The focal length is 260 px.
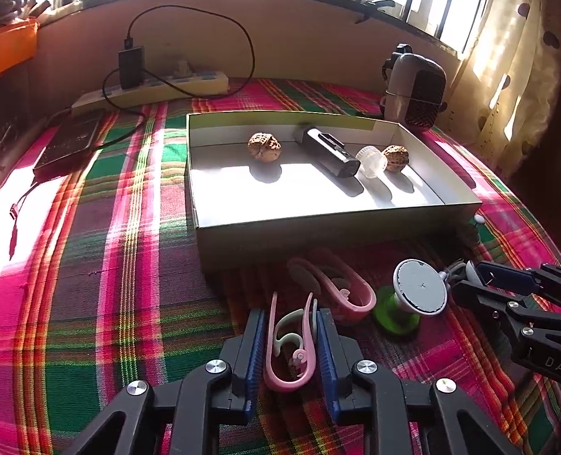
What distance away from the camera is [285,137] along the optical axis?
25.9 cm

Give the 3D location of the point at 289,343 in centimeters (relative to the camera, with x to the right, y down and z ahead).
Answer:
(0.4, 5.1, 10.8)

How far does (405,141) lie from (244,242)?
0.25m

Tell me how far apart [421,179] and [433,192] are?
2.3cm

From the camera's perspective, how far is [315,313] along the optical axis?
0.11 metres

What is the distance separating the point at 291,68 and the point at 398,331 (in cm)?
53.9

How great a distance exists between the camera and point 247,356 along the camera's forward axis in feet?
0.25

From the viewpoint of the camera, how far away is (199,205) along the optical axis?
0.18 meters

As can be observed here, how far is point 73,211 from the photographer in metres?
0.16

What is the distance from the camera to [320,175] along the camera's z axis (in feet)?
0.75

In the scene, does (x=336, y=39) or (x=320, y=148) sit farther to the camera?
(x=336, y=39)

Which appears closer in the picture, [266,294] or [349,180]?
[266,294]

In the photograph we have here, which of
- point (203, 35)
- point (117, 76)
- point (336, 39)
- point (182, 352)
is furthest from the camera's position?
point (336, 39)

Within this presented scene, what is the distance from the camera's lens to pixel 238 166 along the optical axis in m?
0.22

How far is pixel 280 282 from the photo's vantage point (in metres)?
0.15

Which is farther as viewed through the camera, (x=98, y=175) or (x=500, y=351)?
(x=98, y=175)

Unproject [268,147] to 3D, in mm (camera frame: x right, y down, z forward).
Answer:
(-10, -67, 212)

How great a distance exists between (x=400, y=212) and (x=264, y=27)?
0.47 m

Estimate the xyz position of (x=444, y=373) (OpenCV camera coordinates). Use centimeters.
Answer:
(9.5, 8.3, 11.3)

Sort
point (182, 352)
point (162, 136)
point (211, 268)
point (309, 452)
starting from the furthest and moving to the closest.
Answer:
point (162, 136) → point (211, 268) → point (182, 352) → point (309, 452)

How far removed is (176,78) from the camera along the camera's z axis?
1.166ft

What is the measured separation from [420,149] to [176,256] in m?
0.27

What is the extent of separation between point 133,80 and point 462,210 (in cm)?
46.2
